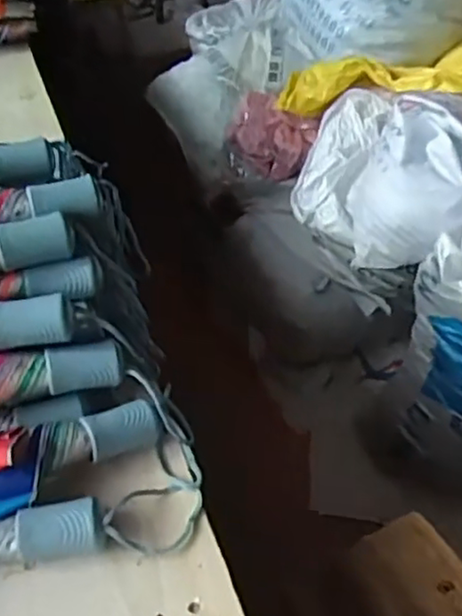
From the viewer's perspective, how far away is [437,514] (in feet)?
4.328

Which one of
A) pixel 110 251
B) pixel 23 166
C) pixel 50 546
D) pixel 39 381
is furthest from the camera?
pixel 23 166

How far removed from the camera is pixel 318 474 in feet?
4.358

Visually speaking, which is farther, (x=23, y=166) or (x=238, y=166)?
(x=238, y=166)

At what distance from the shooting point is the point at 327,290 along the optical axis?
1.491 meters

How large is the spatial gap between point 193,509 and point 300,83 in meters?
1.203

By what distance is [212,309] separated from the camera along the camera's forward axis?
4.983ft

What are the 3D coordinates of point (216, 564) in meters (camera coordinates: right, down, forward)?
(-0.010, 0.179, 0.460)

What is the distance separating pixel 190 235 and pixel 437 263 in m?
0.590

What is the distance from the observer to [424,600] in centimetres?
62.3

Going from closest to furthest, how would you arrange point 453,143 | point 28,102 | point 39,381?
point 39,381 < point 28,102 < point 453,143

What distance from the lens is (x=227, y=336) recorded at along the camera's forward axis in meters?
1.518

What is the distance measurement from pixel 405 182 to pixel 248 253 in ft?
1.562

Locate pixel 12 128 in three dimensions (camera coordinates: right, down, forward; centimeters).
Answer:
(-32.7, -26.8, 96.3)

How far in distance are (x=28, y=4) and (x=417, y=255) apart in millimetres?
829

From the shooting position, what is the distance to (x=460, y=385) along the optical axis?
1226 millimetres

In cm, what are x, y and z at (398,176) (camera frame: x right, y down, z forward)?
(29.9, -23.7, 121.7)

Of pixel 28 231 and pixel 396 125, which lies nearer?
pixel 28 231

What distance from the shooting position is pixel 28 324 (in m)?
0.485

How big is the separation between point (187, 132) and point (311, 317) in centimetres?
59.6

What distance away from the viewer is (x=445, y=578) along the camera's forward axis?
2.084 ft

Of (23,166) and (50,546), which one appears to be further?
(23,166)

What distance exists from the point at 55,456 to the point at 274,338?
1097mm
